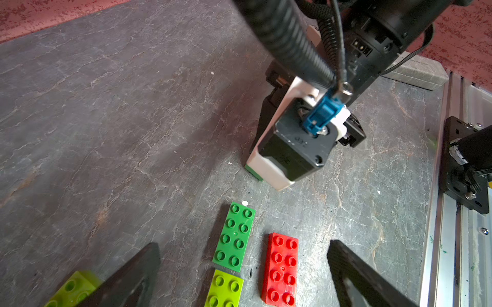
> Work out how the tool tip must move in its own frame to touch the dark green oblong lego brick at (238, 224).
0.3 inches left, 2.9 inches down, 3.2 inches forward
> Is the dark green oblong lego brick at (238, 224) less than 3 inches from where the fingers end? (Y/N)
N
